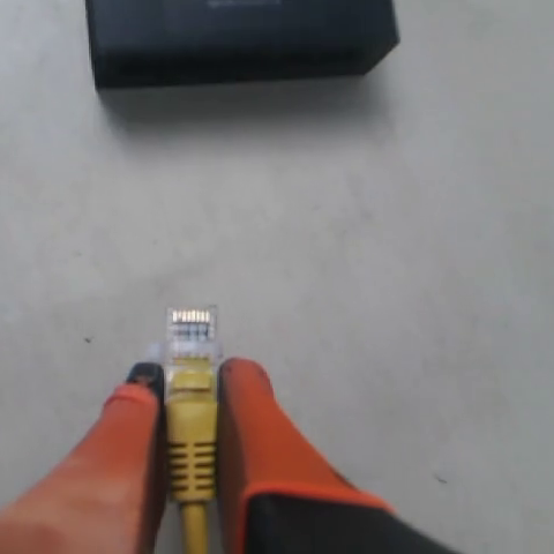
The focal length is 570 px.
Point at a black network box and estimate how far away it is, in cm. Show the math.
Pixel: (239, 42)
Opposite edges: (89, 45), (396, 45)
Size in pixels = 396 - 89 = 307 px
Real size ≈ 7.9 cm
Distance from the camera = focal length · real size / size in pixels = 570 · 7.9 / 307 = 14.7 cm
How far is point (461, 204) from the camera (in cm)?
17.8
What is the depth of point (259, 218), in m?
0.168
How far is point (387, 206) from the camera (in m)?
0.174
